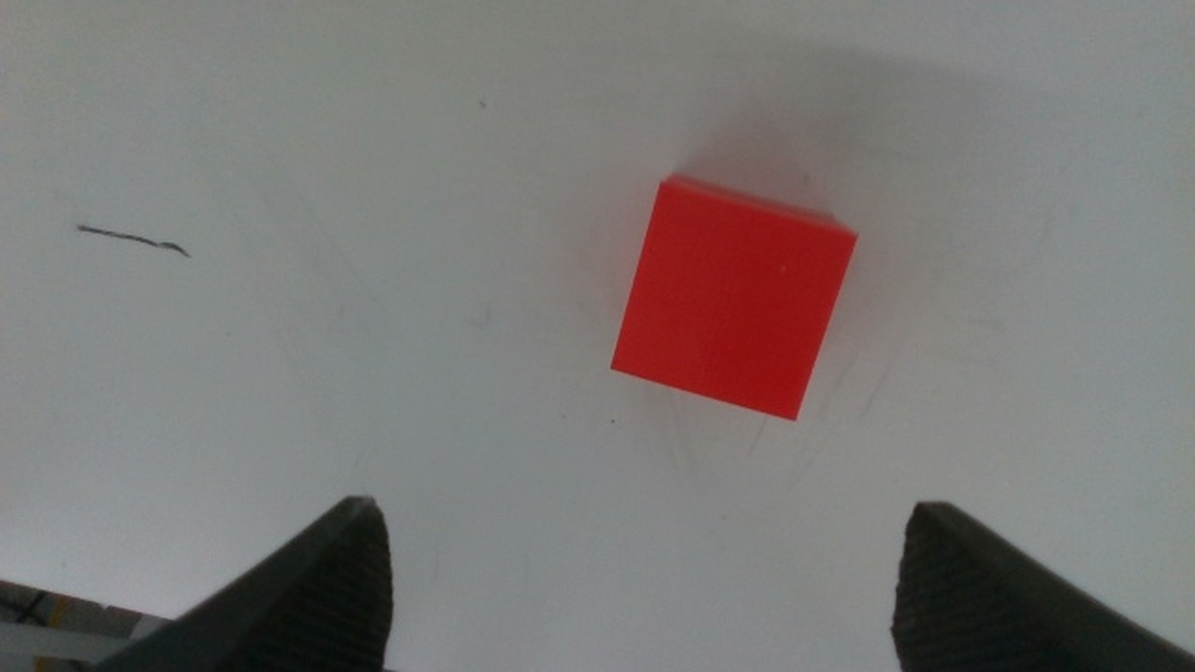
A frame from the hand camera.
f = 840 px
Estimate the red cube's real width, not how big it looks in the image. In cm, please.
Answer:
4.8
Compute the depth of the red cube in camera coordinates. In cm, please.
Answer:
20.3
